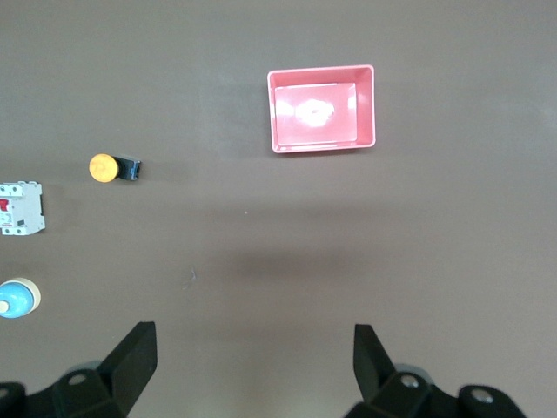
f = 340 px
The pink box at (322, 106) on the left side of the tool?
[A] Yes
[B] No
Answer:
B
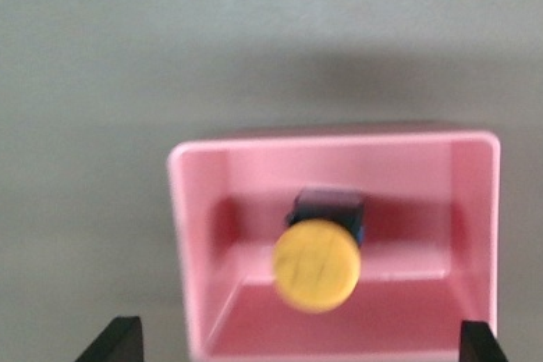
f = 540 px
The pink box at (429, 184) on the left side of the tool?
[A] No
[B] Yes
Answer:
A
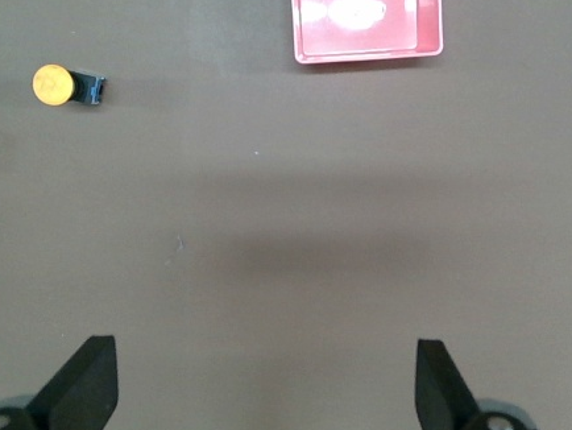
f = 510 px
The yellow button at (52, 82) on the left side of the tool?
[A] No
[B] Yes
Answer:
B
